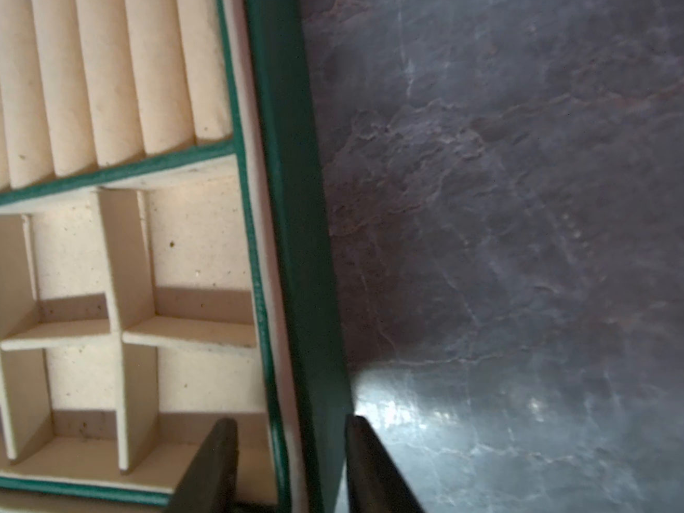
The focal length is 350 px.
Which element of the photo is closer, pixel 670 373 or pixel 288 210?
pixel 288 210

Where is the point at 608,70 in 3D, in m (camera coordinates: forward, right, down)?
(0.123, 0.083, -0.055)

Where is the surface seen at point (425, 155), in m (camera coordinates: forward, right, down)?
(0.131, 0.029, -0.034)

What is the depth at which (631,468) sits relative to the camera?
13.4 cm

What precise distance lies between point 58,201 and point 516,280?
0.154m

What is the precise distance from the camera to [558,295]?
13.1 centimetres

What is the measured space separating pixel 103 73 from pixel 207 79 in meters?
0.035

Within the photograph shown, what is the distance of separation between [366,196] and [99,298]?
0.328 ft

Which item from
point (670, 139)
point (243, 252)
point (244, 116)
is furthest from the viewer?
point (670, 139)

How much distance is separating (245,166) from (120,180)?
3.9cm

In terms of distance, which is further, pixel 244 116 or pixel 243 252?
pixel 243 252

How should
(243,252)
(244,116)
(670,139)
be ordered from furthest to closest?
1. (670,139)
2. (243,252)
3. (244,116)

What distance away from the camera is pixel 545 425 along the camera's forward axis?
0.447ft

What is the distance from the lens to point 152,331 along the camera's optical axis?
0.317 ft

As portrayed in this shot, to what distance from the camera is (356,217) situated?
0.135 metres

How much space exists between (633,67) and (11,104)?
0.195 m

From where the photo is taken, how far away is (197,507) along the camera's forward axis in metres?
0.064

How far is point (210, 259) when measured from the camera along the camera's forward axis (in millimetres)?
102

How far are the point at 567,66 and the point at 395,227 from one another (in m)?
0.072

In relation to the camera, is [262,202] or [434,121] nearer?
[262,202]

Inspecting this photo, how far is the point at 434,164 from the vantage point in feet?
0.429

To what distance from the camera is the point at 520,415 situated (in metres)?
0.137

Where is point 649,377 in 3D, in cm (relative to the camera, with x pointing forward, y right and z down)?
(13.1, 9.6, 3.6)
